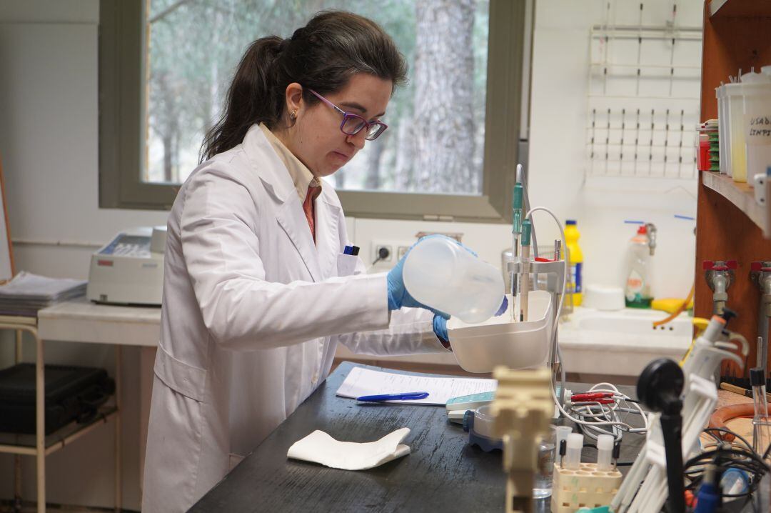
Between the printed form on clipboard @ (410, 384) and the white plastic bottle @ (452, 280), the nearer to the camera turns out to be the white plastic bottle.
